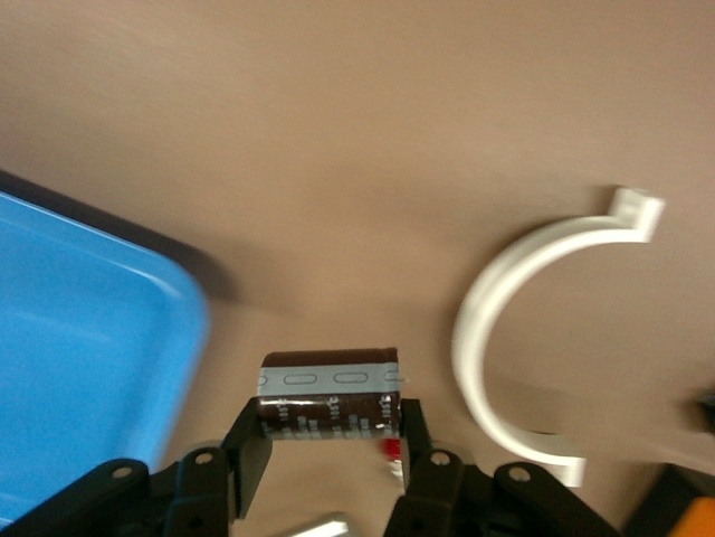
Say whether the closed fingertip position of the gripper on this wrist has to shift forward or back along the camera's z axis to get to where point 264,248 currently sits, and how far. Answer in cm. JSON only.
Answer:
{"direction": "forward", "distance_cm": 8.9}

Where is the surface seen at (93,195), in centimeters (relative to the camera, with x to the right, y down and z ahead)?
(-14.8, -4.3, 23.8)

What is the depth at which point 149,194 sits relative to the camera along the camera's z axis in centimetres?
23.9

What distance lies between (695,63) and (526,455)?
25.1cm

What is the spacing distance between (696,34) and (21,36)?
349 millimetres

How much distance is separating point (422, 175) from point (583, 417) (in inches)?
8.30

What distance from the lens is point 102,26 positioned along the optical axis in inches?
8.38

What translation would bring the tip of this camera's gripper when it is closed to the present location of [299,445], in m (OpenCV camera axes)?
(-0.032, 0.057, 0.134)

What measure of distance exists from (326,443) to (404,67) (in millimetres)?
242

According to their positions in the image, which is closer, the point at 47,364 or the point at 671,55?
the point at 671,55

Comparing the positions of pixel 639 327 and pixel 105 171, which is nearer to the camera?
pixel 105 171

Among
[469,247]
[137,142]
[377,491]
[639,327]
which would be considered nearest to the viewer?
[137,142]

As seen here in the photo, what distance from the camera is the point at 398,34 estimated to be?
22.3 centimetres

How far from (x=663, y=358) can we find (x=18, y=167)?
415 mm

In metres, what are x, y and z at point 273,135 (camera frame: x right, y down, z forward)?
(-0.048, -0.074, 0.235)

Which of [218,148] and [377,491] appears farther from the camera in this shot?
[377,491]

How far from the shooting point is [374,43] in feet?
0.733

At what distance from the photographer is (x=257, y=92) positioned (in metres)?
0.227

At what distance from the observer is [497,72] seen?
0.232m

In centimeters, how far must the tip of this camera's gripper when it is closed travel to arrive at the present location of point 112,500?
8.2

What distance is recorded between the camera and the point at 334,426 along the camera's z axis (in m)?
0.141

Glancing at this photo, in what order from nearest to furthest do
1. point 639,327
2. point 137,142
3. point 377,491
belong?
point 137,142 → point 639,327 → point 377,491

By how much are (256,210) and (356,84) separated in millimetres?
88

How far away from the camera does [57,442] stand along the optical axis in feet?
0.920

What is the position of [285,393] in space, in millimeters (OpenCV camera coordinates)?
(-25, 39, 140)

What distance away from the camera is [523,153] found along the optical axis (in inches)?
9.70

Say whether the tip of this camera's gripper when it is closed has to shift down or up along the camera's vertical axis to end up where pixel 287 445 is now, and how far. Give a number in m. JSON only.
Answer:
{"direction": "down", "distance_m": 0.057}
